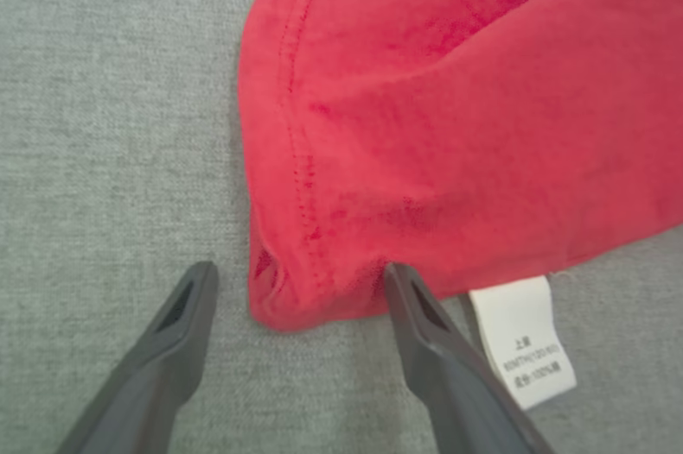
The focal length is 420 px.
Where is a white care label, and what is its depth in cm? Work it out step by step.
Position in the image: (524, 339)
Edge pixels: (505, 284), (540, 403)
Apparent span = sqrt((540 - 505)^2 + (403 - 284)^2) = 124 px
Actual span ≈ 3.0 cm
Depth = focal length * actual span / apparent span = 420 * 3.0 / 124 = 10.2 cm
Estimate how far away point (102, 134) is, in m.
0.107
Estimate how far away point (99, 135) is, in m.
0.106
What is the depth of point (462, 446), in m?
0.067
